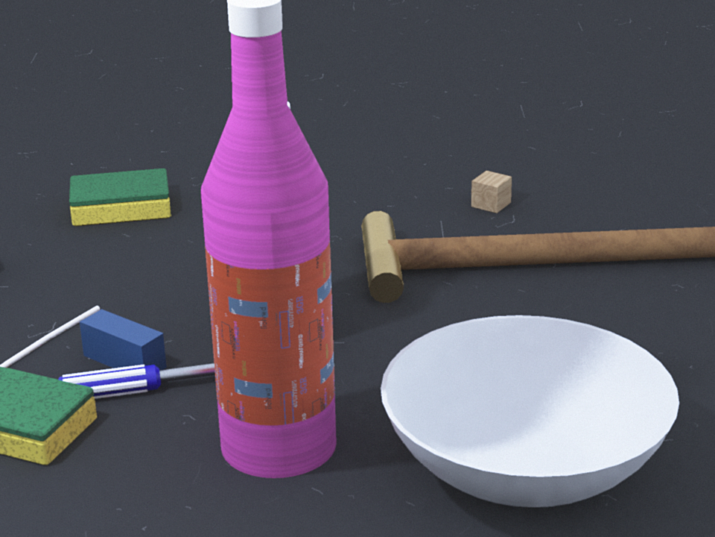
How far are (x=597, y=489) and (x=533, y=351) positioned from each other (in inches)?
6.09

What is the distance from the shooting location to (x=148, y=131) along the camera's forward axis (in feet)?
4.665

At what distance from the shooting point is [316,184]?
2.728 ft

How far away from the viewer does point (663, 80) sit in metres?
1.520

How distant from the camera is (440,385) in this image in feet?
3.096

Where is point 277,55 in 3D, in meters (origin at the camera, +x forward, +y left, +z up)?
(0.801, 0.045, 0.120)

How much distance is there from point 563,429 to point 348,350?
0.599 feet

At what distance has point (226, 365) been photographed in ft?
2.877

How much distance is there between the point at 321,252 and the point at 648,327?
323 millimetres

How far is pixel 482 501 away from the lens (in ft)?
2.872

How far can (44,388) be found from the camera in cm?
95.4

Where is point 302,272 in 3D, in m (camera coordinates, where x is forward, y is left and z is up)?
(0.841, 0.032, -0.002)

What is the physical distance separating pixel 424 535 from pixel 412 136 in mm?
620

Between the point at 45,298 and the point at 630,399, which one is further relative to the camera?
the point at 45,298

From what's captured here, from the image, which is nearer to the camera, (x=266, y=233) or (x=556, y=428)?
(x=266, y=233)

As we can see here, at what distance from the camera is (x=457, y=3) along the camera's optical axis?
1779 millimetres

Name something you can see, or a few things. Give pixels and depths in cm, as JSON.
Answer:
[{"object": "hammer", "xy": [516, 250], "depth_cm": 113.4}, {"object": "bottle", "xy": [268, 266], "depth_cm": 83.1}]

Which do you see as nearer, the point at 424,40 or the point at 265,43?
the point at 265,43
